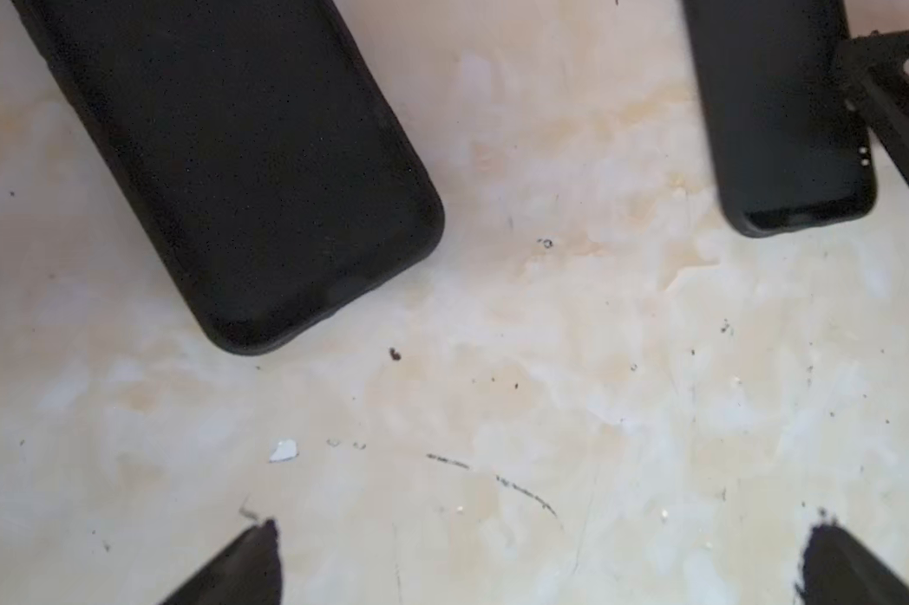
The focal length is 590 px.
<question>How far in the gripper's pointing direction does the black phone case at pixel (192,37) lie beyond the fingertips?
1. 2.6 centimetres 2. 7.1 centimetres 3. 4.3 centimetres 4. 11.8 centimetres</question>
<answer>4. 11.8 centimetres</answer>
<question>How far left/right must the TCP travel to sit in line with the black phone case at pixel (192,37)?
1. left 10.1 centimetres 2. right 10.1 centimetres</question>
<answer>1. left 10.1 centimetres</answer>
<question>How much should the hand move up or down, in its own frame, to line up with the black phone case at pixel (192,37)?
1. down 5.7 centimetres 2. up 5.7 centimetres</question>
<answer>2. up 5.7 centimetres</answer>
